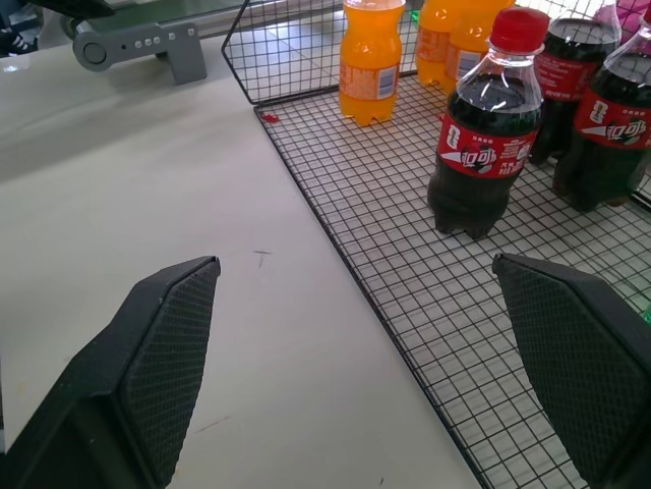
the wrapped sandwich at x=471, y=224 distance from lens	No wrapped sandwich visible.
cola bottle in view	Y.
